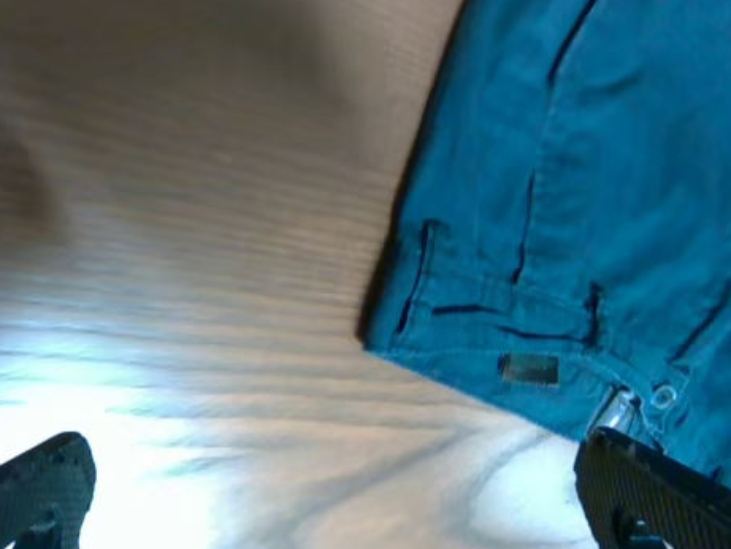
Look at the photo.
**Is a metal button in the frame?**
Yep

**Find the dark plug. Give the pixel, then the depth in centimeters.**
No dark plug in view

